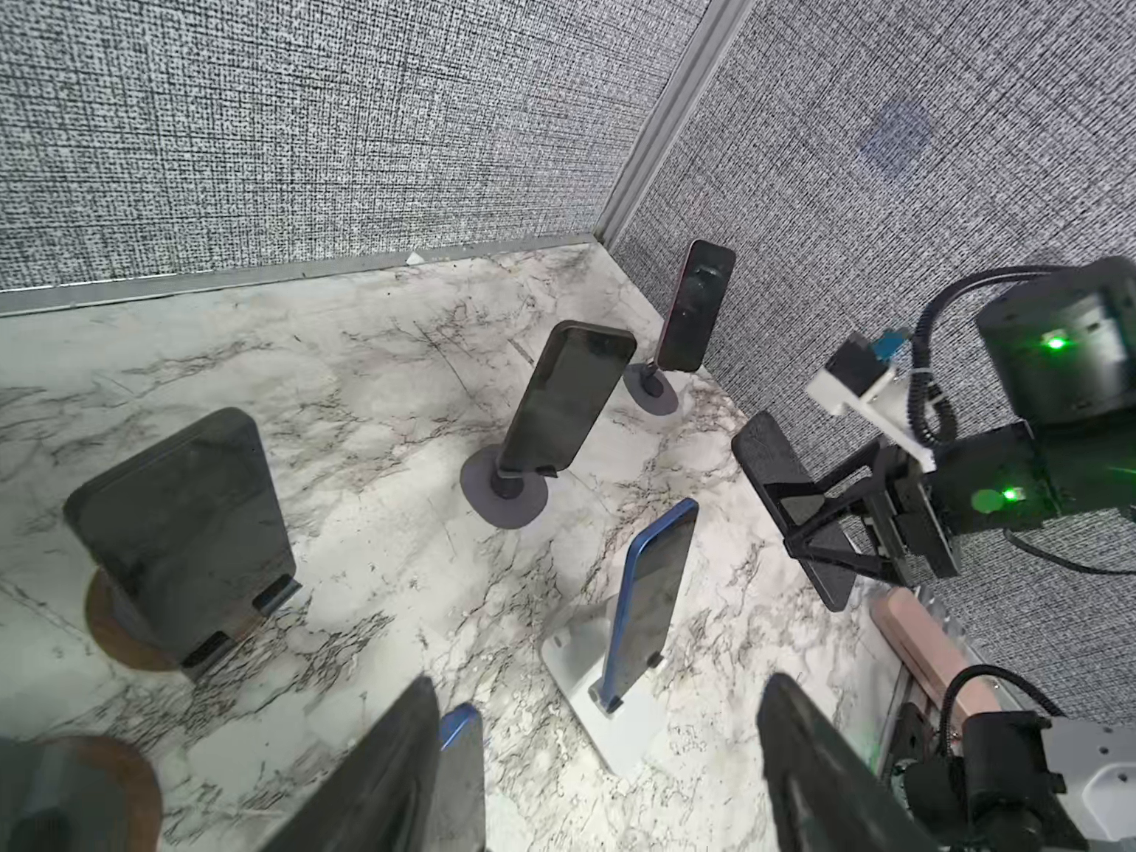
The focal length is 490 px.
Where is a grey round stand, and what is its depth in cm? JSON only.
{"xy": [506, 499], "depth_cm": 46.2}
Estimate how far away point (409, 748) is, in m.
0.07
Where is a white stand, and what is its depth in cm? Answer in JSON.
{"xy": [575, 638], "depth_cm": 40.9}
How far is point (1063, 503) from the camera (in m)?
0.28
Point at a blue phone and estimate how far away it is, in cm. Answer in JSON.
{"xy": [653, 570], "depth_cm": 31.3}
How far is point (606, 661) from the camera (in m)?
0.33
